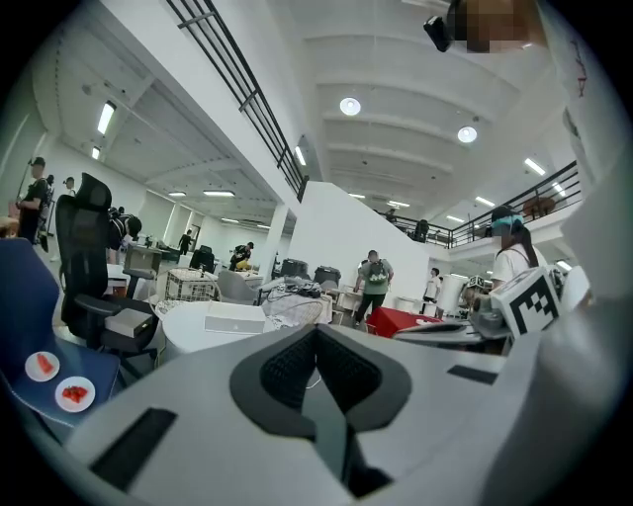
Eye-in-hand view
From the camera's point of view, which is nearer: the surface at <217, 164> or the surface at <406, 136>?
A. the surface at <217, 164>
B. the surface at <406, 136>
A
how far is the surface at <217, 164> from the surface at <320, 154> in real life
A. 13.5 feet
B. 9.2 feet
A
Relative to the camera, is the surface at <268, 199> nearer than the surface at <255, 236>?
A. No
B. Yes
B
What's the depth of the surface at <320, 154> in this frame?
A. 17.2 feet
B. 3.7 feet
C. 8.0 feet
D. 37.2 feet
A
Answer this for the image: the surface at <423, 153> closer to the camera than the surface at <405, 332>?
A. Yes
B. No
B
